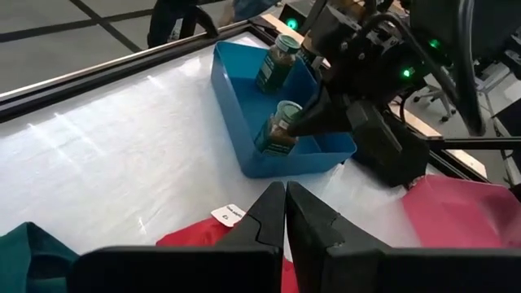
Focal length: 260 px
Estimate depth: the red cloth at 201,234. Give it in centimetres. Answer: About 28.4 cm.
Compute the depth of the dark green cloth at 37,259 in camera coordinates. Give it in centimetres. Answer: That's 21.8 cm.
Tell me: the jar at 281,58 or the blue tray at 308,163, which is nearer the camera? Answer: The blue tray sits closer.
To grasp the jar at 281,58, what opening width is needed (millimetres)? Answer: Close to 51 mm.
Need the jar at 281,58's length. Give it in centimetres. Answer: 11.2 cm end to end.
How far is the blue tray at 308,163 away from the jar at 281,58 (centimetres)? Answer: Around 20.2 cm.
